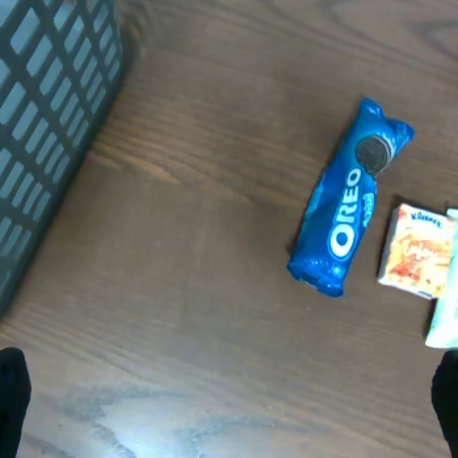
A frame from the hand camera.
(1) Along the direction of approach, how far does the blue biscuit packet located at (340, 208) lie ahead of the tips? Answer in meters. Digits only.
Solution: 0.277
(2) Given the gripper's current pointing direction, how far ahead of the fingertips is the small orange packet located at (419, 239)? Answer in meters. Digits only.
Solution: 0.254
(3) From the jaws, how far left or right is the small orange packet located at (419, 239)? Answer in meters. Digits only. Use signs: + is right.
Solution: 0.165
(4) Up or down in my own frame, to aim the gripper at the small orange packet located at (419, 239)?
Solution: down
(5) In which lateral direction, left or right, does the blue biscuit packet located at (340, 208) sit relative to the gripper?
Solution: right
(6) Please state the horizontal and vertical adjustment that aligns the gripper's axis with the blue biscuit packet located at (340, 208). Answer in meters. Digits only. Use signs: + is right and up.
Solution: [0.100, -0.085]
